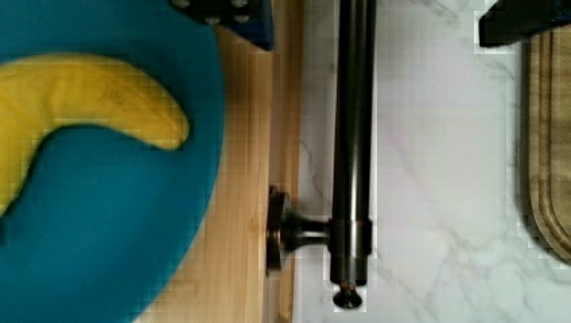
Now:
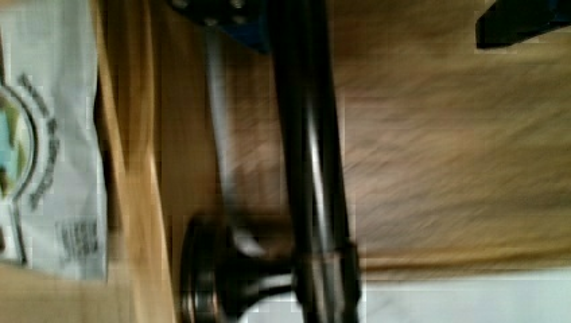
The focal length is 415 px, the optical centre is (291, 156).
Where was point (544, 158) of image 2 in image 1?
out of view
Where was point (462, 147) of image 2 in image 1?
out of view
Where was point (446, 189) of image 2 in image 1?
out of view
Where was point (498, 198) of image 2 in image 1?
out of view
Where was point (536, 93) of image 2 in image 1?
out of view
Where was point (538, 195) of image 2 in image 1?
out of view
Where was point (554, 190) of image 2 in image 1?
out of view
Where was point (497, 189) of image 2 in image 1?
out of view
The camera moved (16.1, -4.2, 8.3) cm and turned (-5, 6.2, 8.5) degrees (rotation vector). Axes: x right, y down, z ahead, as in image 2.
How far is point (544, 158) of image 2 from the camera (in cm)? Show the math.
Match in image 1: out of view, so can't triangulate
Depth ≈ 21.6 cm
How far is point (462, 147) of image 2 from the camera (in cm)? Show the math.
Match in image 1: out of view, so can't triangulate
Depth ≈ 21.7 cm
